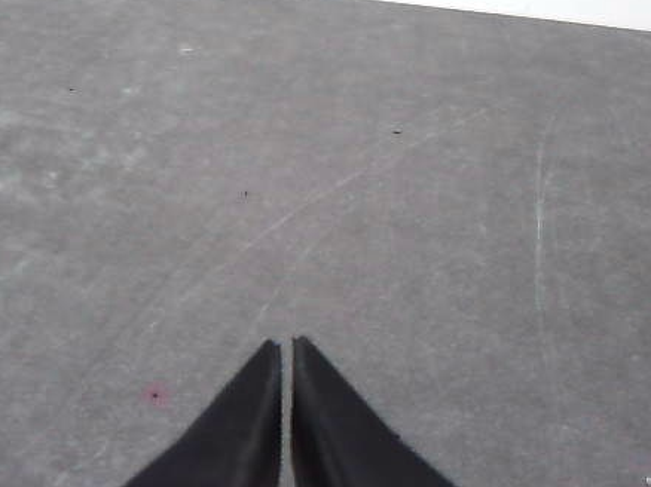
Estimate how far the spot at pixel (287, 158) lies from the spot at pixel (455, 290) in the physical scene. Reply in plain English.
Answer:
Looks like 14.1 cm.
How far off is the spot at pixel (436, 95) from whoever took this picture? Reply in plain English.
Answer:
50.7 cm, roughly.
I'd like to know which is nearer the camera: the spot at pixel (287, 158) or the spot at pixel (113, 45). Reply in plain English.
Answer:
The nearer one is the spot at pixel (287, 158).
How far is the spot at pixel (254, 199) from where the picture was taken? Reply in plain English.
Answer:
Depth: 37.0 cm.
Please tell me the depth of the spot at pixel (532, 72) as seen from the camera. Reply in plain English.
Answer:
Roughly 56.8 cm.
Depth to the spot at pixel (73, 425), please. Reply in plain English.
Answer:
I'd say 24.2 cm.
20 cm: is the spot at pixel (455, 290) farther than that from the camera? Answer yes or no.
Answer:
Yes.
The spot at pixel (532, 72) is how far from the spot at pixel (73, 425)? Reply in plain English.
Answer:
Around 46.9 cm.
